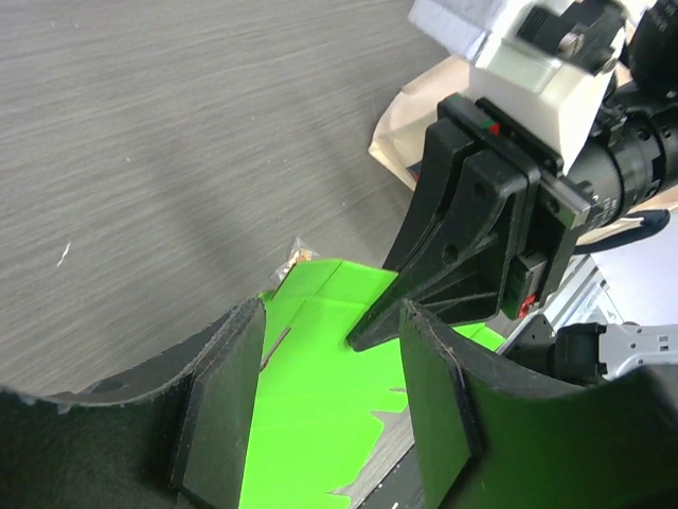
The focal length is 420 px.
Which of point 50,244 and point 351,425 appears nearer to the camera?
point 351,425

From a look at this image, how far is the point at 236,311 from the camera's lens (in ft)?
0.42

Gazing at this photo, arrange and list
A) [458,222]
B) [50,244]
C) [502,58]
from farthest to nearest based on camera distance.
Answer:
[50,244], [458,222], [502,58]

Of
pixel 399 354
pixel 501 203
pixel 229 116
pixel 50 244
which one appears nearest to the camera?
pixel 501 203

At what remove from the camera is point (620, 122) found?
0.17 m

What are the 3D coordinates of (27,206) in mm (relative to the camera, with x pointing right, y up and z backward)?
(-279, 45, -366)

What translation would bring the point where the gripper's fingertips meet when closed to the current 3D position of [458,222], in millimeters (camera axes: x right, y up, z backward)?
(52, 32, -21)

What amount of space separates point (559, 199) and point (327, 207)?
0.39 metres

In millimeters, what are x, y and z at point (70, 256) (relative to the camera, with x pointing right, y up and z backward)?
(-244, 1, -373)

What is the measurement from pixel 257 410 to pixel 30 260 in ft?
0.90

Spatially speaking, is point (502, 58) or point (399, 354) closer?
point (502, 58)

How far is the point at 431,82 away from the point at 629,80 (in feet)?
1.27

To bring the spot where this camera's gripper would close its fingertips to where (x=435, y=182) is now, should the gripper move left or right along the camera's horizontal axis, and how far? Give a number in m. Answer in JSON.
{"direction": "right", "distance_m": 0.045}

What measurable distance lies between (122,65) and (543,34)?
459mm

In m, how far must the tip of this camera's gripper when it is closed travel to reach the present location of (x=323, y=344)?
0.07

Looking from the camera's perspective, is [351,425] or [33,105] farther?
[33,105]

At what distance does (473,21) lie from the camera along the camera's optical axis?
11.9 centimetres

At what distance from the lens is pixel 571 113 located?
0.14 metres

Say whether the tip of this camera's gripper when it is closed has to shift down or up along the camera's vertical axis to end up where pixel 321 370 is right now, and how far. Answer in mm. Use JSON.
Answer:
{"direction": "down", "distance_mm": 44}

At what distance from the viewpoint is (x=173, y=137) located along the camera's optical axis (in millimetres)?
449

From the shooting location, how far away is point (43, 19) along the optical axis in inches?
16.30

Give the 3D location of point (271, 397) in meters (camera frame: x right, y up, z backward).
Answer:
(-0.037, -0.075, -0.223)

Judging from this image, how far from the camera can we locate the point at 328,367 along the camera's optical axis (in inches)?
9.04

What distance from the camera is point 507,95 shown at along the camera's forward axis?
15.7 centimetres

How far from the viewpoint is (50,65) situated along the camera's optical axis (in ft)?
1.33

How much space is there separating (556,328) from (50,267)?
700 mm

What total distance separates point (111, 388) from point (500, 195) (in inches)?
5.17
